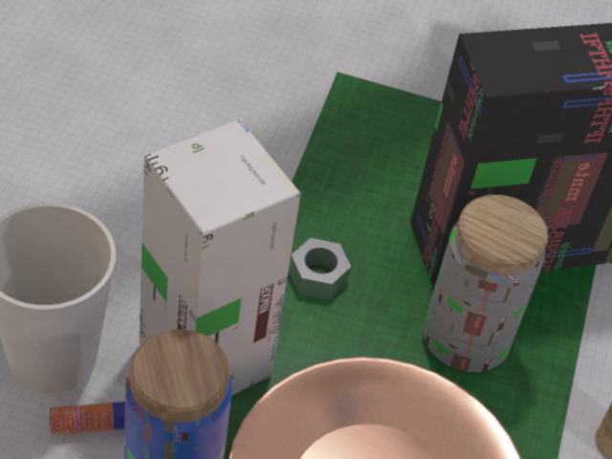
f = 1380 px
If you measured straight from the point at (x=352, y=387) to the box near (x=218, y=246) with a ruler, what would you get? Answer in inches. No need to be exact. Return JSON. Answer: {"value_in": 8}
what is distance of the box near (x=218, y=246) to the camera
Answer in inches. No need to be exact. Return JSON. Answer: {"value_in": 32}
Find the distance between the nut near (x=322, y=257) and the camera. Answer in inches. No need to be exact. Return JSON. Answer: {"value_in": 40}
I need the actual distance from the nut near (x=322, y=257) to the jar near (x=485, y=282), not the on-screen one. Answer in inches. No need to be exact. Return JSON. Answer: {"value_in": 6}
